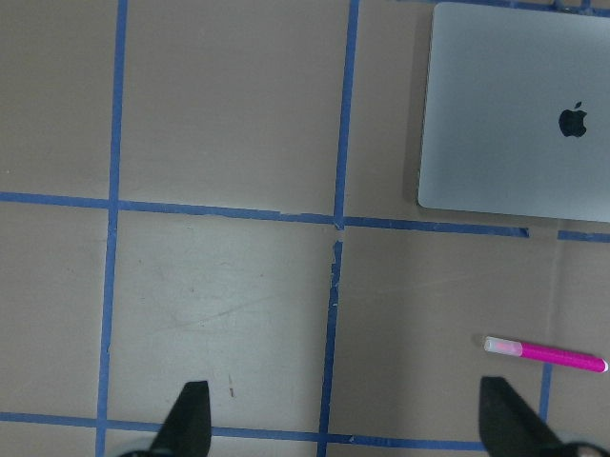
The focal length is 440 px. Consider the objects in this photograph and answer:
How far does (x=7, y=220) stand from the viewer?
46.4cm

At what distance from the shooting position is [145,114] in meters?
0.460

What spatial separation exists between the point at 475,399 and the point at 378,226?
220mm

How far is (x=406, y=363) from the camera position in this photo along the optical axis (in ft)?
1.576

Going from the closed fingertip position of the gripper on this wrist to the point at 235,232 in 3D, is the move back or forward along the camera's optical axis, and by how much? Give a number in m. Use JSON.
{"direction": "forward", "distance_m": 0.308}

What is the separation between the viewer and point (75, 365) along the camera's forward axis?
1.554 ft

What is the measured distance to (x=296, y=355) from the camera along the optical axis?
477 millimetres

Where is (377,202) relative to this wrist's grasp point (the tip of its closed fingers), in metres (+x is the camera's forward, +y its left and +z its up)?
(0.309, -0.061, 0.086)

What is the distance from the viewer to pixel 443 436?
0.487 meters

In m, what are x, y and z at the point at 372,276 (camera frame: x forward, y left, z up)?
(0.474, -0.068, -0.053)

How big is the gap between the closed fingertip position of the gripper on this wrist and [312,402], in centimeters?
34.7

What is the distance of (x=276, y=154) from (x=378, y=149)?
108 millimetres

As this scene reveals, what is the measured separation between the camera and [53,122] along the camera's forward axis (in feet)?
1.506

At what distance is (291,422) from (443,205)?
0.942ft

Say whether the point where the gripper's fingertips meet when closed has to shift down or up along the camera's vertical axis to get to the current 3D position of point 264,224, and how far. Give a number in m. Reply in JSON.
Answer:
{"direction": "up", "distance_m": 0.062}

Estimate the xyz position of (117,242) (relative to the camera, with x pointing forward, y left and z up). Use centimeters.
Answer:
(46.7, 20.3, -1.5)

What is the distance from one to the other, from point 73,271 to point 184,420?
0.410 m

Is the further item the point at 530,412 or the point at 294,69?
the point at 294,69

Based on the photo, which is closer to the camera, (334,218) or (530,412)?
(530,412)

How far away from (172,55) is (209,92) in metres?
0.054

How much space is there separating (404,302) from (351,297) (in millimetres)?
58

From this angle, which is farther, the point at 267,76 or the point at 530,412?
the point at 267,76

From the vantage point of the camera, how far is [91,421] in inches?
18.81

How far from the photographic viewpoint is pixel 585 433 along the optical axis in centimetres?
49.0

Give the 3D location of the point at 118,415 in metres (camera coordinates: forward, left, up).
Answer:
(0.478, 0.207, -0.204)
